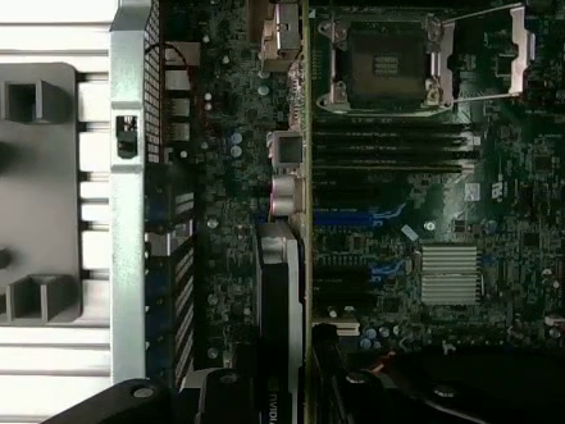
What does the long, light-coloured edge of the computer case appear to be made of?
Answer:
It appears to be made of metal.
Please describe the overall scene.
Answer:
The view looks down on green circuit boards covered with electronic components, with a metal computer case edge running alongside them. A grey holder with raised parts rests on a pale ribbed surface at the left. Dark gripper parts are visible along the bottom edge, near a slim black and silver device.
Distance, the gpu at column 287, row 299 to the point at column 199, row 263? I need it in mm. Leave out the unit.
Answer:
254
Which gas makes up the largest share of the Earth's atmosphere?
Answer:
Nitrogen makes up the largest share of the Earth's atmosphere.
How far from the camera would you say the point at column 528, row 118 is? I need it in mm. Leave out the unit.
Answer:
388
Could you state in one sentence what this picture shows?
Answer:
The picture shows a robotic gripper positioned over computer hardware, holding or hovering near what appears to be a graphics card.
